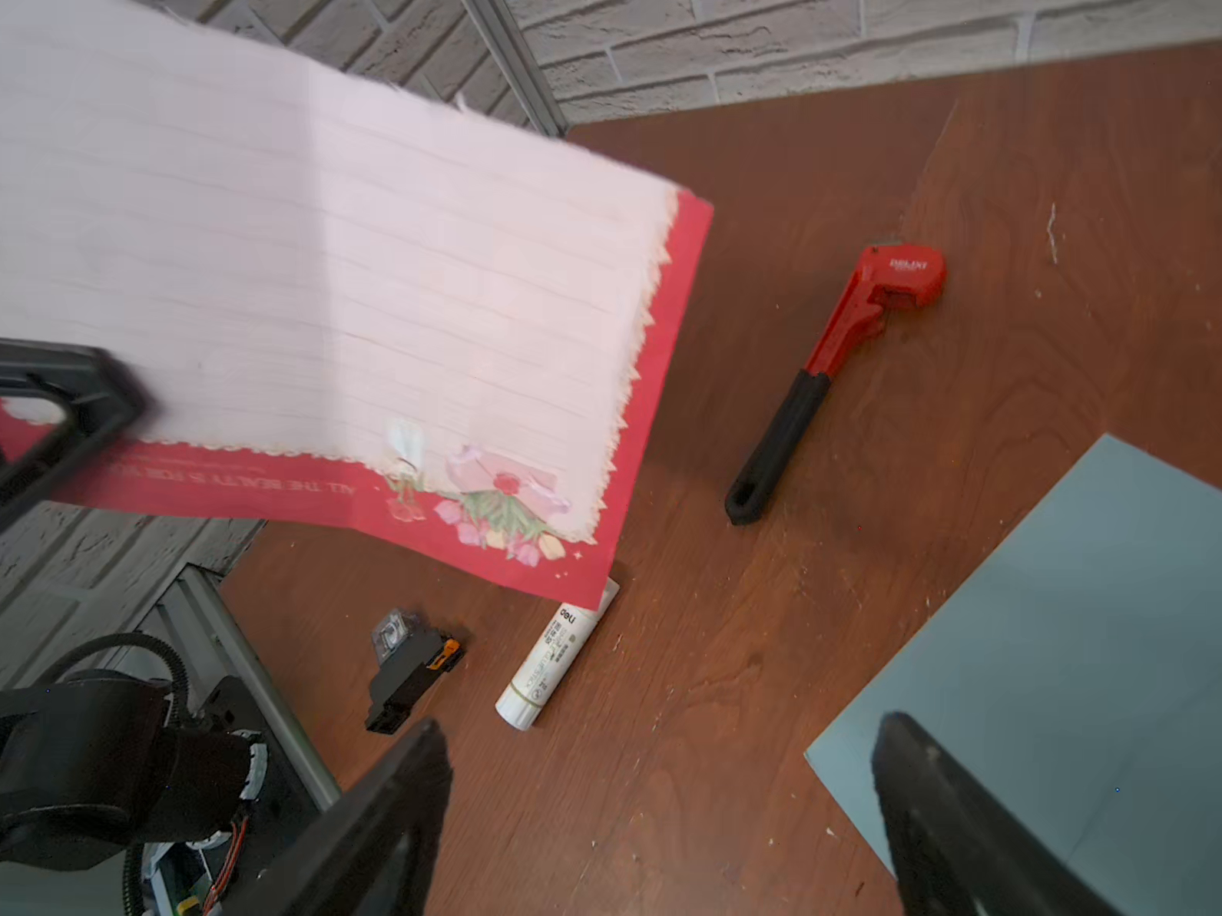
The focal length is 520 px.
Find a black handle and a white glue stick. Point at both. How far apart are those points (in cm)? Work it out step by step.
Black handle: at (748, 497), depth ≈ 33.1 cm
White glue stick: at (518, 708), depth ≈ 30.8 cm
Offset across the image ≈ 18.2 cm
Depth offset = 33.1 − 30.8 = 2.3 cm
Straight-line distance = √(offset across the image² + depth offset²) = √(18.2² + 2.3²) = 18.3 cm
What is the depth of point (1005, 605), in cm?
25.1
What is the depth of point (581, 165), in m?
0.109
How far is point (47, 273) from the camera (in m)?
0.118
